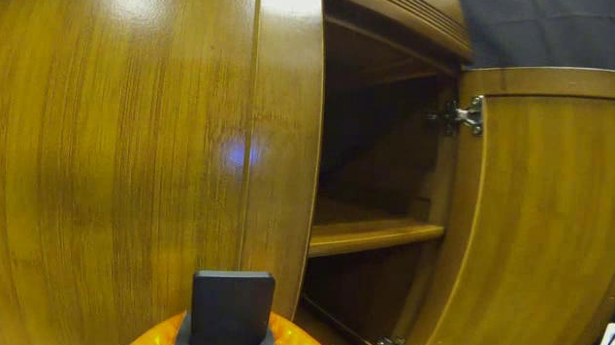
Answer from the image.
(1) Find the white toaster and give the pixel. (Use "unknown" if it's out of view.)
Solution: unknown
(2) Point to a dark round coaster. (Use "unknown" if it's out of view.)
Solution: unknown
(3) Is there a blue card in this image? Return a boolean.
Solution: false
